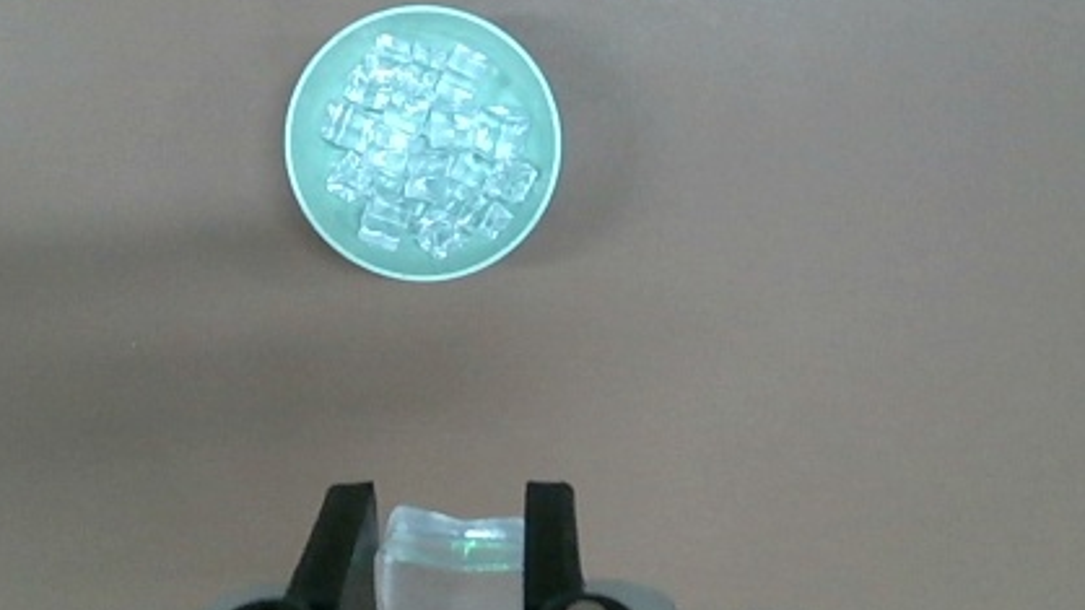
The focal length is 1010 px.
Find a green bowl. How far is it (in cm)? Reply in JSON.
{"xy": [310, 188], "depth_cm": 50.3}
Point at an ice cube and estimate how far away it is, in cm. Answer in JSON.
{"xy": [447, 590], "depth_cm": 15.6}
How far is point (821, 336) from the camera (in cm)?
55.1
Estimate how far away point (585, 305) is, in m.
0.551
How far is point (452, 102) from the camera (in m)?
0.517
